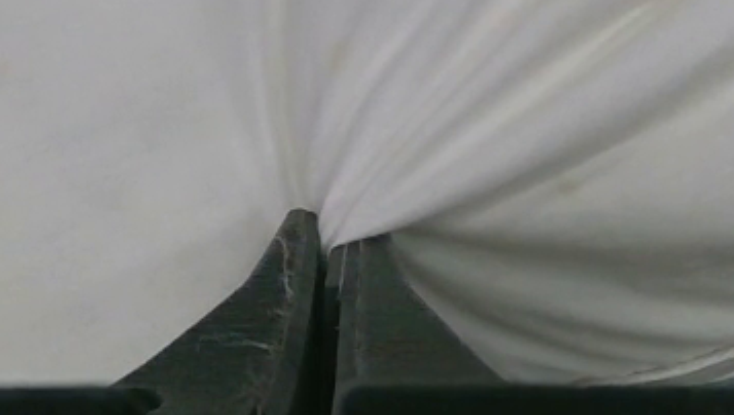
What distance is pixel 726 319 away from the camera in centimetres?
17.6

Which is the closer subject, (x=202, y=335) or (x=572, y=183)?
(x=202, y=335)

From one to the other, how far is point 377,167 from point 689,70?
0.057 meters

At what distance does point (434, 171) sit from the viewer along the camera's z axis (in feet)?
0.472

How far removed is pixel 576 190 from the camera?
153 mm

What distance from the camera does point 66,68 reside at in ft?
0.699

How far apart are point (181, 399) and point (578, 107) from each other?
95 mm

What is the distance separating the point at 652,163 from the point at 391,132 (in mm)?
46

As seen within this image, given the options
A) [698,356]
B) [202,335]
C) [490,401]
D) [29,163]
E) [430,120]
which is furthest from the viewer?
[29,163]

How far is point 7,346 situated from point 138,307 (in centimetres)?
3.4

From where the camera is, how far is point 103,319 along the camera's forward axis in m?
0.205

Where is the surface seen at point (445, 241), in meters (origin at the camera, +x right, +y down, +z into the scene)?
(0.013, 0.006, 0.153)

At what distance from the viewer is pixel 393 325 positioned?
95 millimetres

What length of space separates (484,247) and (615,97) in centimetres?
3.4

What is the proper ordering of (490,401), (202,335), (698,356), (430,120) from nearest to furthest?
(490,401), (202,335), (430,120), (698,356)

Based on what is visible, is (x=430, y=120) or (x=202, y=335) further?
(x=430, y=120)

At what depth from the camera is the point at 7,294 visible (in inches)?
8.32

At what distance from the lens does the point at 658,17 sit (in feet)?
0.506

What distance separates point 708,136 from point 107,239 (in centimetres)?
13.2

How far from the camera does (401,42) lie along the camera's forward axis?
0.154 m

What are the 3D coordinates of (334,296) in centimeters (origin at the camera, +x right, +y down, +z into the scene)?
(-0.4, 1.0, 10.6)

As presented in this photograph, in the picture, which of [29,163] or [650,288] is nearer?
[650,288]

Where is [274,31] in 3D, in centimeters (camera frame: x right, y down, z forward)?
(-1.9, -3.6, 18.1)
